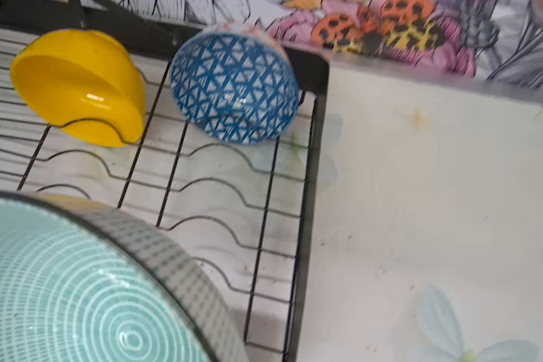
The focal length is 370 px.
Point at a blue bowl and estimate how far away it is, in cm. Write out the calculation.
Location: (234, 88)
Endpoints: (176, 54), (292, 120)
Size in pixels = sqrt((292 - 176)^2 + (120 - 54)^2) = 133 px
Actual size ≈ 11.4 cm
Distance = focal length * actual size / size in pixels = 370 * 11.4 / 133 = 31.7 cm
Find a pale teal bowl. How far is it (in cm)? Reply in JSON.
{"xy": [45, 350], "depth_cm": 13.2}
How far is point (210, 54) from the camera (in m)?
0.31
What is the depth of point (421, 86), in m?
0.44
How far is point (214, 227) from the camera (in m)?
0.33
